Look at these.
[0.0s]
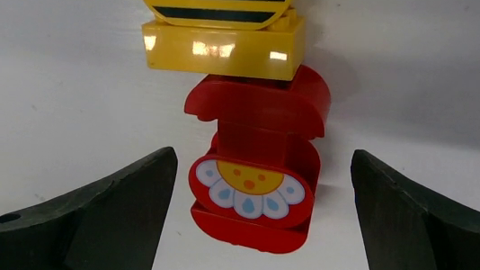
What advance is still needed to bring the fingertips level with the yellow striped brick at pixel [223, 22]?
It's 3.1 cm.

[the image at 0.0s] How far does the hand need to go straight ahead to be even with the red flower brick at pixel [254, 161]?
About 0.6 cm, forward only.

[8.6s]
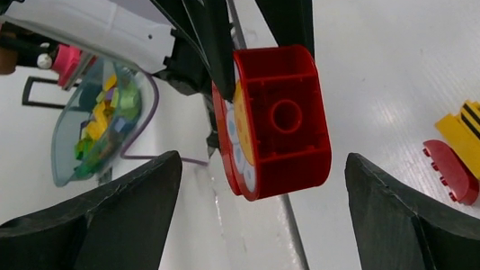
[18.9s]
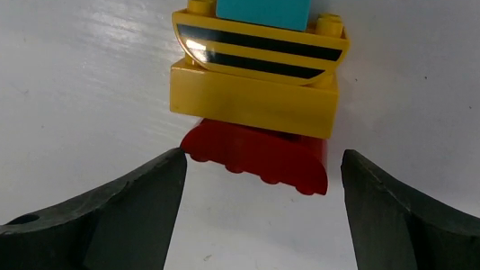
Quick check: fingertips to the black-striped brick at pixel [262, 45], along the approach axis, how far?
Approximately 1.7 cm.

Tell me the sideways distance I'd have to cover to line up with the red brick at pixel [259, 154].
0.1 cm left, more or less.

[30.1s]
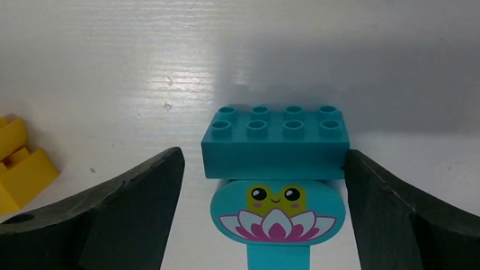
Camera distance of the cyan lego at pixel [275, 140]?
Close to 15.2 cm.

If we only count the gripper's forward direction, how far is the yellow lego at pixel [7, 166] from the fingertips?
1.3 cm in the pointing direction.

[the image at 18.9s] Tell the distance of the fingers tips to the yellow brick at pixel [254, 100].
It measures 2.9 cm.

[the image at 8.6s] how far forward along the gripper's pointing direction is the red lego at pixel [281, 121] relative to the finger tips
Close to 0.5 cm.

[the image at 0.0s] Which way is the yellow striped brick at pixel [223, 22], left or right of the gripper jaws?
Easy: left.

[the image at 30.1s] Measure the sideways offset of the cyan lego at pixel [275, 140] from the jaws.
0.5 cm right, approximately.

